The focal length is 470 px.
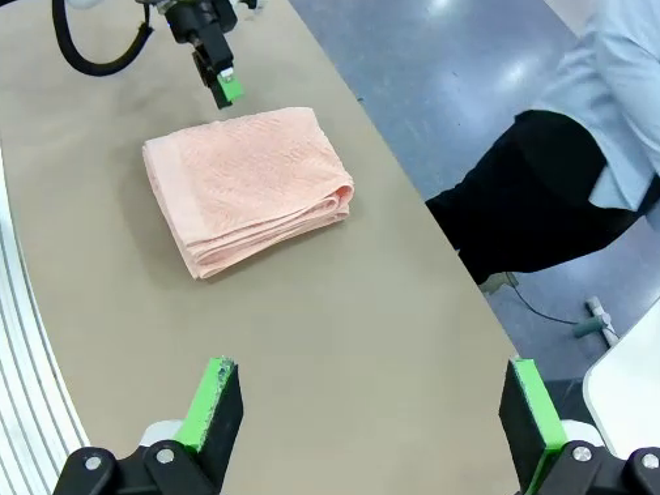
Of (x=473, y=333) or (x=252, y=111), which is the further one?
(x=252, y=111)

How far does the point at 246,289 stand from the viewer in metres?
0.621

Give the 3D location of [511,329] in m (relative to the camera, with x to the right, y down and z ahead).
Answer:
(0.700, 0.322, 1.722)

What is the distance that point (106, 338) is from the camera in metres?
0.546

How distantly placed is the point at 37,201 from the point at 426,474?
660mm

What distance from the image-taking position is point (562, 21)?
286.7 cm

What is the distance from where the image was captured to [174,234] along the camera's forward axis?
576mm

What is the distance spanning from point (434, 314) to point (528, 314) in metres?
1.277

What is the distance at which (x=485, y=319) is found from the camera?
69.1 centimetres

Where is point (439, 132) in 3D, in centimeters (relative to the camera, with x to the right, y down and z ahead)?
(49.1, -51.8, 204.3)

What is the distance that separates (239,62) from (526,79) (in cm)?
215.5

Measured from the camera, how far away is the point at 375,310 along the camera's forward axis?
2.144 feet

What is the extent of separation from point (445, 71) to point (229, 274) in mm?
1990

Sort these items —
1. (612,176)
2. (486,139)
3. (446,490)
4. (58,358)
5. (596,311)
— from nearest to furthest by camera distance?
(58,358), (446,490), (612,176), (596,311), (486,139)

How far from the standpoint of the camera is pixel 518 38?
257.6 cm

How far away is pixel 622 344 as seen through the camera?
2.471 ft

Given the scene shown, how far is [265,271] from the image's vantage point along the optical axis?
2.091ft

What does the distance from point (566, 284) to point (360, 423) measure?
5.302 feet

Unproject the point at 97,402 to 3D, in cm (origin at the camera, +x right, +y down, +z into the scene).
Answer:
(-28.7, 19.0, 51.1)

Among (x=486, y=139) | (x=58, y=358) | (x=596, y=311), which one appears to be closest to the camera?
(x=58, y=358)

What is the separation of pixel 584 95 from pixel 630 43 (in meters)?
0.141

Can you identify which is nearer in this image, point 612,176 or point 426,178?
point 612,176
